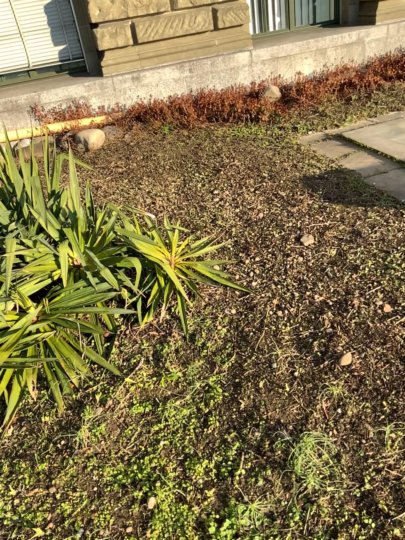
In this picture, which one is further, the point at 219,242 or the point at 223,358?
the point at 219,242

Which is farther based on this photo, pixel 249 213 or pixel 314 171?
pixel 314 171

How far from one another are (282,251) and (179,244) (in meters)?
0.59

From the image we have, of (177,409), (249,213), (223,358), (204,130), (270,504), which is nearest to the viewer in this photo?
(270,504)

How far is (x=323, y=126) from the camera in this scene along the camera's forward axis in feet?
14.9

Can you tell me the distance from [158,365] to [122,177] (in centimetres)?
232

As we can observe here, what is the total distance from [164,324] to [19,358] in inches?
25.6

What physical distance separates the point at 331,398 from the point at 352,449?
7.7 inches

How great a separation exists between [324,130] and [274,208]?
1.87 meters

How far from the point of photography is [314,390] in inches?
65.0

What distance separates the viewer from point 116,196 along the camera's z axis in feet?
11.5

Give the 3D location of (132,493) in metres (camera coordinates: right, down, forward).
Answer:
(-0.22, 0.75, 1.45)

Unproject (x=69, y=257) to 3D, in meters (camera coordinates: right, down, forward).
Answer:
(-0.64, -0.03, 2.15)

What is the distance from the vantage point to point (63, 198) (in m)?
2.28

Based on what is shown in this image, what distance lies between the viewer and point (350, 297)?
2.05 metres

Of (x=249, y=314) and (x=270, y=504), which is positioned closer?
(x=270, y=504)

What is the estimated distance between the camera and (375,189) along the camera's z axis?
3039 mm

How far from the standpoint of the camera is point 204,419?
1.64 metres

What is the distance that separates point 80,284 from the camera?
213 cm

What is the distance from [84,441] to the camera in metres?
1.64

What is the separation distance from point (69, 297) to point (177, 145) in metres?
2.77

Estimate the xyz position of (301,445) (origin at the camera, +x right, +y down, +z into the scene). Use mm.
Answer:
(330, 597, 1471)

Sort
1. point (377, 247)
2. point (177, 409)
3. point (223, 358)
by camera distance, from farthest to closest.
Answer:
point (377, 247), point (223, 358), point (177, 409)
